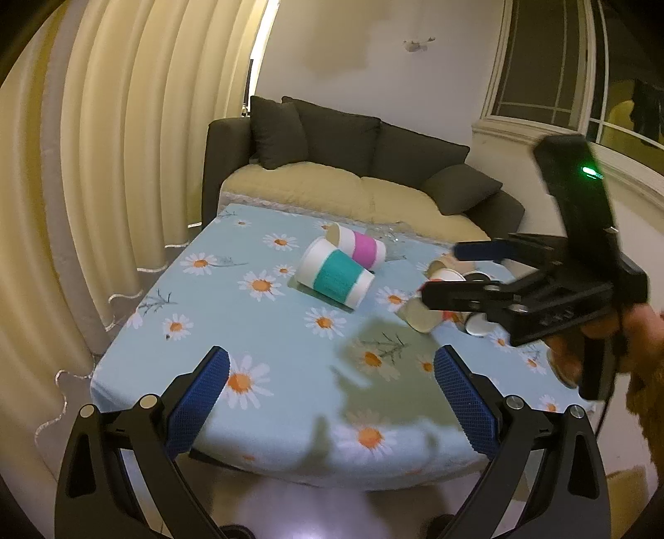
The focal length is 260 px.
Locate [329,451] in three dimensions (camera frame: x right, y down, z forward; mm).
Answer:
(-4, 150, 186)

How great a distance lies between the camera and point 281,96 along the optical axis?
119.6cm

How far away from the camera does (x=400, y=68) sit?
1.077m

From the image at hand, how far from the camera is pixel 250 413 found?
0.198m

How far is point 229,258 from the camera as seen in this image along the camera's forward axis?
1.246 ft

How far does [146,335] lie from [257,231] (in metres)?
0.300

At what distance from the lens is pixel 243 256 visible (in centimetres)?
39.4

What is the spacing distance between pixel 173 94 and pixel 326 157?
0.813 m

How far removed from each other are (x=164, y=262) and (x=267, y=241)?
2.517ft

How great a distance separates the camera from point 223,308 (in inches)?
11.59

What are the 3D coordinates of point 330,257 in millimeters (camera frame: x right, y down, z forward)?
(-5, -26, 328)

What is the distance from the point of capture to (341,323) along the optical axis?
32.5cm

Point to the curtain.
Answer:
[99, 174]

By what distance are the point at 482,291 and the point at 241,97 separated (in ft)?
5.645

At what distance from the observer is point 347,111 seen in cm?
124.5

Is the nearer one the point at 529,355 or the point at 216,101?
the point at 529,355

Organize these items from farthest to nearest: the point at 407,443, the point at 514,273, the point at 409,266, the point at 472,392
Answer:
the point at 514,273 > the point at 409,266 > the point at 407,443 > the point at 472,392

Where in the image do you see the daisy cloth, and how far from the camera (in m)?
(257,339), 0.270 m

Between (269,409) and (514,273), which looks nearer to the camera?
(269,409)
